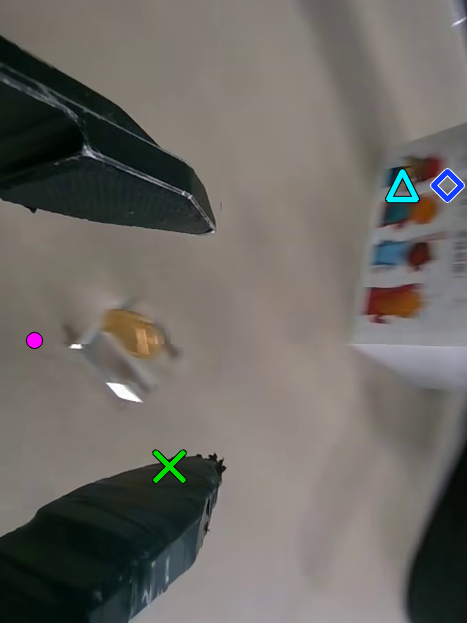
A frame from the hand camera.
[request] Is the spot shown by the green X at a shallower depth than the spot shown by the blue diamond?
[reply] yes
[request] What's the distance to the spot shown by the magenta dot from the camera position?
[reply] roughly 12.0 centimeters
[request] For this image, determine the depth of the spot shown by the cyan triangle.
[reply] roughly 27.4 centimeters
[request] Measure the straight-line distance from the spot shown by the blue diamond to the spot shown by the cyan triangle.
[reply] roughly 3.2 centimeters
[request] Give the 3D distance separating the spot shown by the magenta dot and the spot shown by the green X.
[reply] roughly 5.6 centimeters
